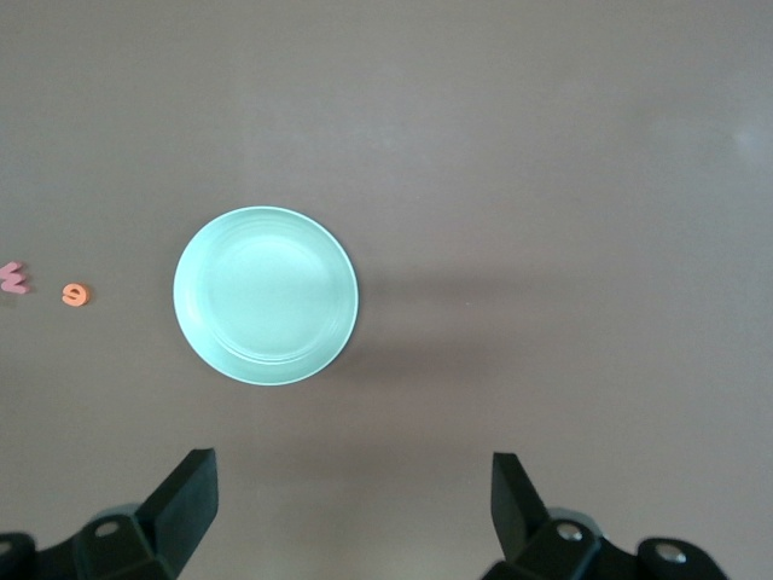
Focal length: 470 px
approach-axis distance from the gripper tips to the round pale mint-green plate at pixel (263, 278): 0.367 m
the round pale mint-green plate at pixel (263, 278) sideways correction: Left by 0.126 m
